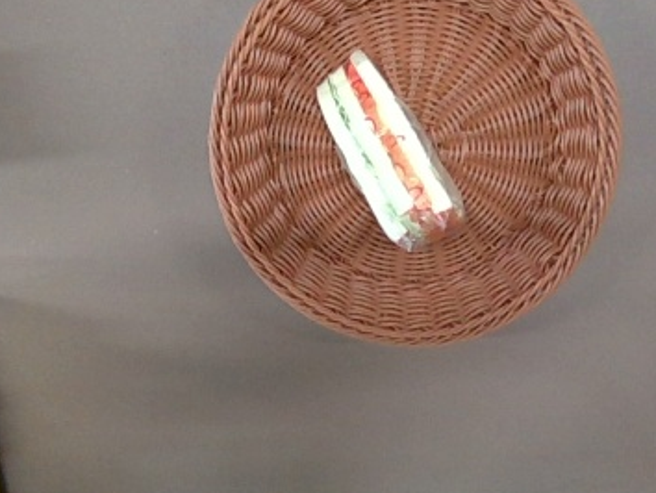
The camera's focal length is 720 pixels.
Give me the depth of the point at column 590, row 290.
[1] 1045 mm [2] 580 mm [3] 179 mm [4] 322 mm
2
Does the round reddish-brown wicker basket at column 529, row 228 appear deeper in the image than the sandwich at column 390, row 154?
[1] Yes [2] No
1
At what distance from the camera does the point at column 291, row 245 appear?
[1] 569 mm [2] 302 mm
1
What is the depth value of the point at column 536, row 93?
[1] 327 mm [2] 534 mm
2
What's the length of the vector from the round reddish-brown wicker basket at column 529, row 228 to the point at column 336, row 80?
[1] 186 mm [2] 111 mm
1
